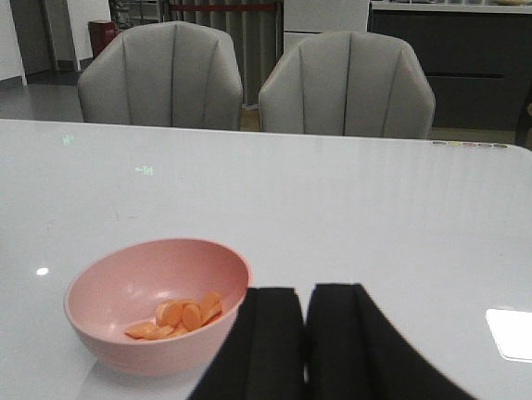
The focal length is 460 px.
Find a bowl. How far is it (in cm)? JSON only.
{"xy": [116, 294], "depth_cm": 38.6}
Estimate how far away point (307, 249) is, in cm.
50.9
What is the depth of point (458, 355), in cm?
36.6
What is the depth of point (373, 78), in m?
1.288
